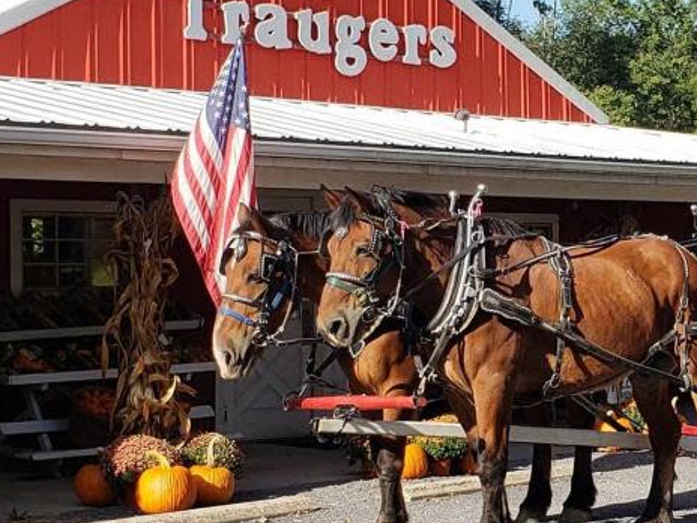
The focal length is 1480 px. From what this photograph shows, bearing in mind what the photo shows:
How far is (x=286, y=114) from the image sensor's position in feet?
46.0

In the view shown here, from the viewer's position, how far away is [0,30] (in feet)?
45.6

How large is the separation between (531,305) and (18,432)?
5043 mm

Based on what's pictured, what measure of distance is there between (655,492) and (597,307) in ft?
4.47

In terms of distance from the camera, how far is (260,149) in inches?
422

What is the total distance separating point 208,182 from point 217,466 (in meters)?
2.22

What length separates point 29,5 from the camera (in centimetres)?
1415

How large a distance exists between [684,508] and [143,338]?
4099 mm

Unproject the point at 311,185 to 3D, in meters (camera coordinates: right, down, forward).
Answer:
(-0.28, -0.59, 11.41)

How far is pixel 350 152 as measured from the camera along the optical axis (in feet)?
36.9

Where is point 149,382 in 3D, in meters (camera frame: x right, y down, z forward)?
(-1.48, 0.90, 10.98)

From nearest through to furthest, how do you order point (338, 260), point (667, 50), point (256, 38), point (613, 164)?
point (338, 260) → point (613, 164) → point (256, 38) → point (667, 50)

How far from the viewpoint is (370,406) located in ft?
29.4

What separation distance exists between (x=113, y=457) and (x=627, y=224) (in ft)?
24.1

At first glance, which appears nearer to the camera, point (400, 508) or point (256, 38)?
point (400, 508)

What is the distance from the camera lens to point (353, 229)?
8289 millimetres

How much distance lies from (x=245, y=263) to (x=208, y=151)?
5.34 ft

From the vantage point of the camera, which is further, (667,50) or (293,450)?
(667,50)

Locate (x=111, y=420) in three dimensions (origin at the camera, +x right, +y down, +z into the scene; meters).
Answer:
(-1.77, 1.19, 11.08)

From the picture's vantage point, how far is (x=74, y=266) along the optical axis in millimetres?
13557

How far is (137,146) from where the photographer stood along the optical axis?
33.6 feet

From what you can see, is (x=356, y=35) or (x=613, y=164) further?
(x=356, y=35)

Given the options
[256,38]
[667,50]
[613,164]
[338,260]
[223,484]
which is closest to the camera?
[338,260]
